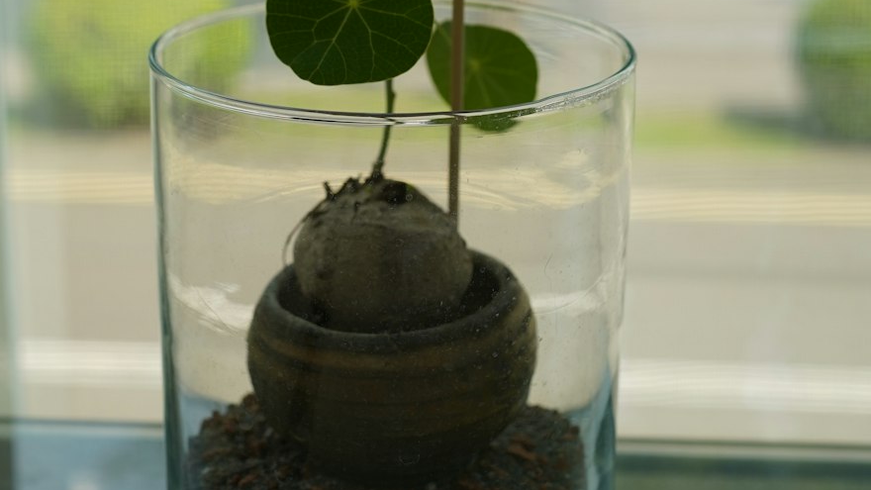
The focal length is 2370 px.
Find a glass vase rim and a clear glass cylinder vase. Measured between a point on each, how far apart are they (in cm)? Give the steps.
Glass vase rim: pixel (399, 118), depth ~ 54.9 cm
Clear glass cylinder vase: pixel (388, 383), depth ~ 56.6 cm
Difference across the image ~ 6.4 cm
Depth difference = 56.6 - 54.9 = 1.7 cm
Total distance = sqrt(difference across the image**2 + depth difference**2) = sqrt(6.4**2 + 1.7**2) = 6.6 cm
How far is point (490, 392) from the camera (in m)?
0.577
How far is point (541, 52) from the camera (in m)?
0.656
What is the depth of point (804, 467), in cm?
76.8
